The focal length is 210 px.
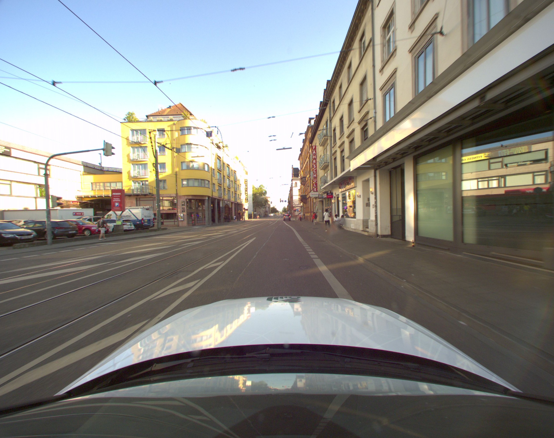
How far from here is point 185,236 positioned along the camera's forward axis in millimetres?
16612

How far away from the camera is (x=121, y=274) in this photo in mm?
5925

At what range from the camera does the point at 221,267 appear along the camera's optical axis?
626 cm

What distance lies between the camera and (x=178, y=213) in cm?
3332

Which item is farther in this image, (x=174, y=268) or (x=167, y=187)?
(x=167, y=187)

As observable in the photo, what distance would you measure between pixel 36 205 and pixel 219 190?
25424 millimetres

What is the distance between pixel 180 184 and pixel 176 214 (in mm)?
8112

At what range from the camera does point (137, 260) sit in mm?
7673

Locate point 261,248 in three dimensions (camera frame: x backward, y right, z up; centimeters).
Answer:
(-948, -87, -140)

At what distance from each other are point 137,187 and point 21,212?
1246 cm

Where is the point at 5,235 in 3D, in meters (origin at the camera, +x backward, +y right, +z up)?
(-12.05, -15.99, -1.01)

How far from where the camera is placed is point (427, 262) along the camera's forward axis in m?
5.66

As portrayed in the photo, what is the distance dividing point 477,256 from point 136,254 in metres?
12.0

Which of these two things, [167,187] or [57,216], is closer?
[57,216]

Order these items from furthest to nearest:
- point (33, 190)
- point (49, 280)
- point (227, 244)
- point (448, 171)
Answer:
1. point (33, 190)
2. point (227, 244)
3. point (448, 171)
4. point (49, 280)

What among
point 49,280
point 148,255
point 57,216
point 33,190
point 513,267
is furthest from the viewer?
point 33,190

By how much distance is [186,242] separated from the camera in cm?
1273

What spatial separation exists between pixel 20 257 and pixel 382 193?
17.5 meters

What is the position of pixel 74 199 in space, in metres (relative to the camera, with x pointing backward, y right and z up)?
(-33.40, -33.30, 2.97)

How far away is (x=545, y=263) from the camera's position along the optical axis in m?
4.18

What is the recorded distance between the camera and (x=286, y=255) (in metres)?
7.97

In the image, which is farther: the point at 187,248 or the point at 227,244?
the point at 227,244

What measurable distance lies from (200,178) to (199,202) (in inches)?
262
